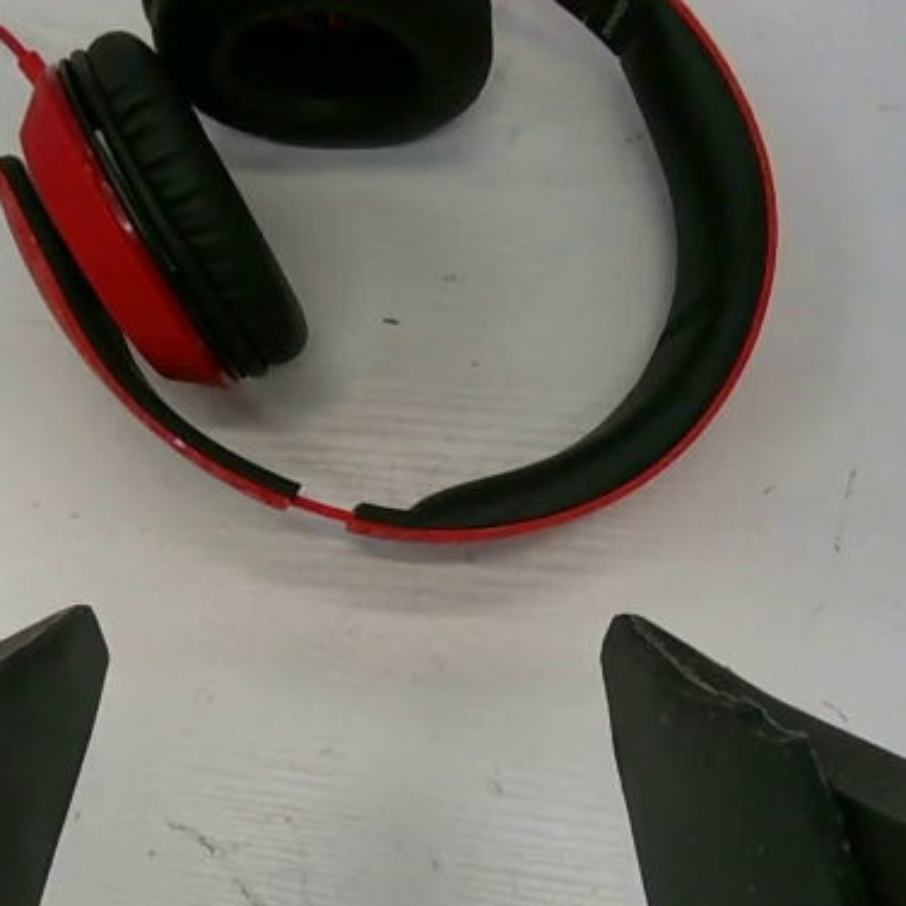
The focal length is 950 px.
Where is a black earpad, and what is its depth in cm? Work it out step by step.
Location: (189, 206)
Opposite edges: (95, 42), (276, 363)
Apparent size = sqrt((276 - 95)^2 + (363 - 42)^2) = 369 px
Actual size ≈ 8.1 cm
Distance from the camera = focal length * actual size / apparent size = 950 * 8.1 / 369 = 20.9 cm
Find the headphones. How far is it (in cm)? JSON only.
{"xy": [307, 42], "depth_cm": 25.3}
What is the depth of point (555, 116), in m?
0.29
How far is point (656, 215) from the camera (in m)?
0.28
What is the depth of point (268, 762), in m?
0.28
